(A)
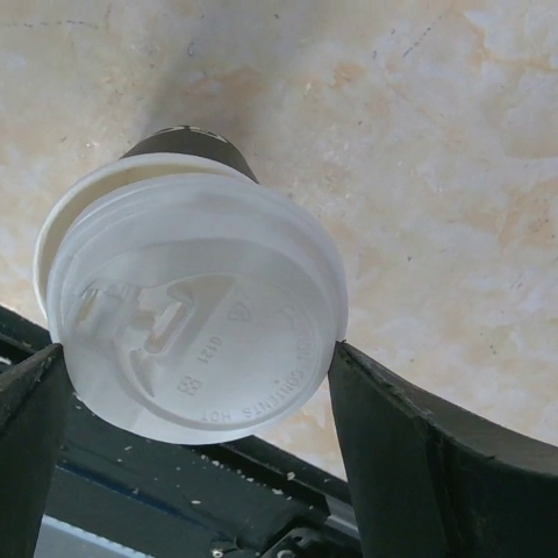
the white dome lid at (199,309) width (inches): 3.7
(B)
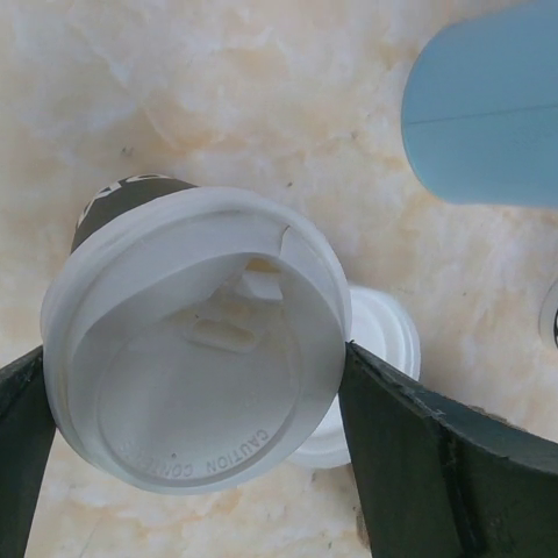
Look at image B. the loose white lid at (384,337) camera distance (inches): 10.3
